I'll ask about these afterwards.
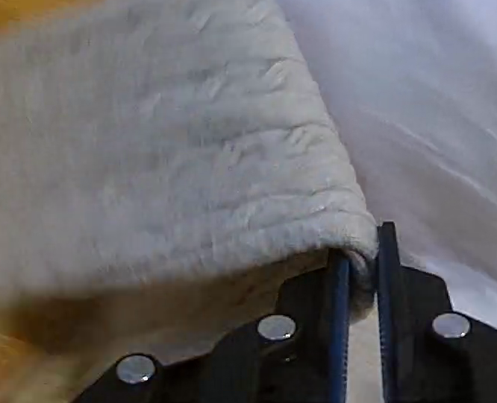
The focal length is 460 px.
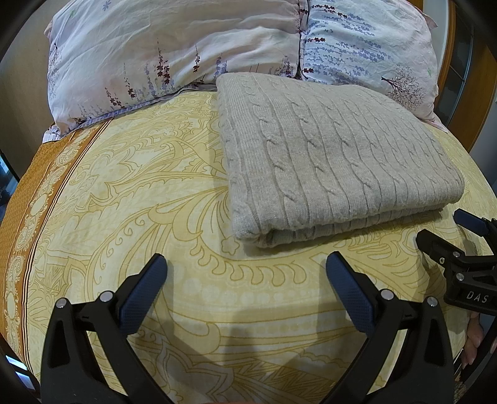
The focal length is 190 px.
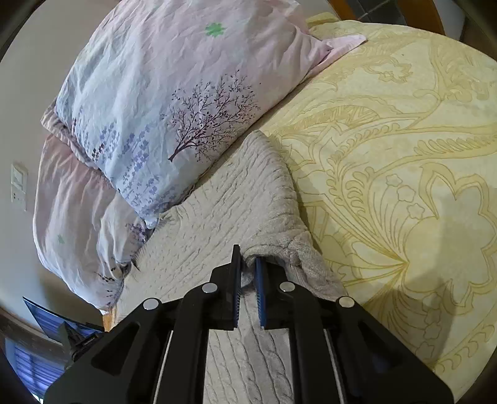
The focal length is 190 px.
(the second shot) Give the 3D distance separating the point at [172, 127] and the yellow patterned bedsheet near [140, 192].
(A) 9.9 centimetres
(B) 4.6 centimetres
(A)
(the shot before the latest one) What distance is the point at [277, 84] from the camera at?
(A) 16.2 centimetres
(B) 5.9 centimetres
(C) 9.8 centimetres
(A)
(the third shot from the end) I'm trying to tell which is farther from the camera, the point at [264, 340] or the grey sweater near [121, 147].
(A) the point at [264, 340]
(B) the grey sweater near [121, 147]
(B)
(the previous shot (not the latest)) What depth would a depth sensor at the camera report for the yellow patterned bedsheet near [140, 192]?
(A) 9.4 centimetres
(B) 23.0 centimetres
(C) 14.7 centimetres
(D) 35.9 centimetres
(C)
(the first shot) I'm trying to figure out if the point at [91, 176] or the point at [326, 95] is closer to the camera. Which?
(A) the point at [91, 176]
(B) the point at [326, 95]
(A)
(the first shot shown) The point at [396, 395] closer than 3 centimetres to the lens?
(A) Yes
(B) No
(B)
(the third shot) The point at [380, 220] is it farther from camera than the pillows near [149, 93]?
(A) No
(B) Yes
(A)
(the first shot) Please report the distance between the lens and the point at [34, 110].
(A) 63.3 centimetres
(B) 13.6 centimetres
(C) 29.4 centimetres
(B)
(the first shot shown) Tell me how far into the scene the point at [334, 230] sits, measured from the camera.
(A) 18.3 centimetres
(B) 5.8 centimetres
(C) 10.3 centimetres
(C)
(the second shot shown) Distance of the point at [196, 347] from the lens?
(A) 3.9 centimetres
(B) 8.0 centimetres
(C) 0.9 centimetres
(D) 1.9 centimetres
(B)
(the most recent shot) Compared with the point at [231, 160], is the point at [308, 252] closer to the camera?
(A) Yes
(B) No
(A)
